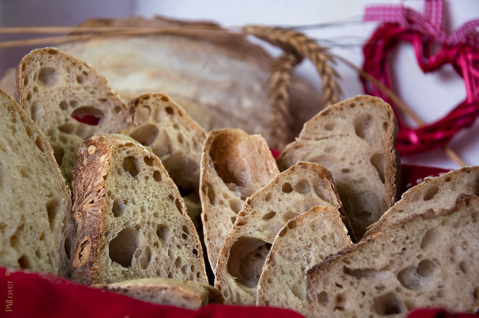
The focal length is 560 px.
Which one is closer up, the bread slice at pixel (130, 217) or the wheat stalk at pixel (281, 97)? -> bread slice
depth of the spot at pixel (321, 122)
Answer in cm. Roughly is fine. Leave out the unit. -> 33
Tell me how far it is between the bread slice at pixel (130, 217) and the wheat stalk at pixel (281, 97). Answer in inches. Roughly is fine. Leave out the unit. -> 11
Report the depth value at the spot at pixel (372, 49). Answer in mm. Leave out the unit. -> 573
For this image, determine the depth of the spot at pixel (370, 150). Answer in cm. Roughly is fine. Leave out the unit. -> 31
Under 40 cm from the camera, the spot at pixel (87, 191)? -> Yes.
